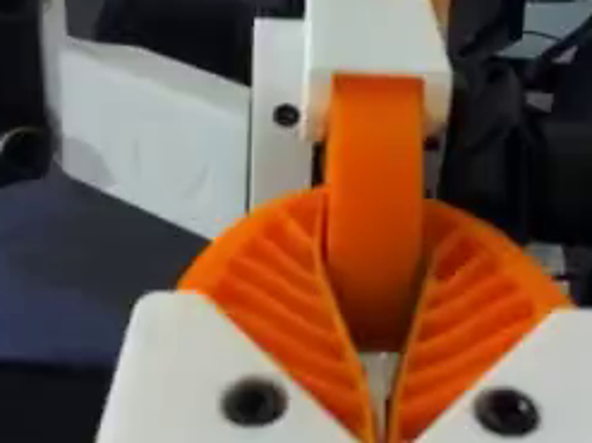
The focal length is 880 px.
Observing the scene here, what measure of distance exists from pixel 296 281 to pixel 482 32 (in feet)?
2.542

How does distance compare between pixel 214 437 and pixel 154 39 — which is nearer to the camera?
pixel 214 437

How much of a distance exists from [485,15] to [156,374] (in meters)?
0.811

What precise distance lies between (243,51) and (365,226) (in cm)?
21.7

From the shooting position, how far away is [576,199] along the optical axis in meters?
0.396

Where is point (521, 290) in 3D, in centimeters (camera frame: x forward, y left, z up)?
(13.8, -3.6, -1.1)

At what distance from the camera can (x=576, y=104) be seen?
56.6 cm

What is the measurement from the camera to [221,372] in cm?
11.9

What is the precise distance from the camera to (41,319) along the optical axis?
7.411 feet

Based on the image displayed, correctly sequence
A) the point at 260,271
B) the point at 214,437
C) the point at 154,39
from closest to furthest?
the point at 214,437 < the point at 260,271 < the point at 154,39

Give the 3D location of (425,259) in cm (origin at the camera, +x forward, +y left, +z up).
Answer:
(14.6, -2.2, -0.6)

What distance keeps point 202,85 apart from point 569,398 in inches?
8.92

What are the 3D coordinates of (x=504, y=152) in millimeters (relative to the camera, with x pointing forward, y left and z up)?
(388, -94, 31)

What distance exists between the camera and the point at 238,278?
5.55 inches

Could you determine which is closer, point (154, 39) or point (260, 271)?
point (260, 271)

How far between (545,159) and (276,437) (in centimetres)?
31.5

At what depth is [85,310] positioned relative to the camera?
2.267 m

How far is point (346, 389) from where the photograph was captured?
0.122 metres

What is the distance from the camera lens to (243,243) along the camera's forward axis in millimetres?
149

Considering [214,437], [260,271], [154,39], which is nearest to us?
[214,437]

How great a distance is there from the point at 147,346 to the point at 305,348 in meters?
0.022

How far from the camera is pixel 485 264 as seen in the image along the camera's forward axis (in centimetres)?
14.3
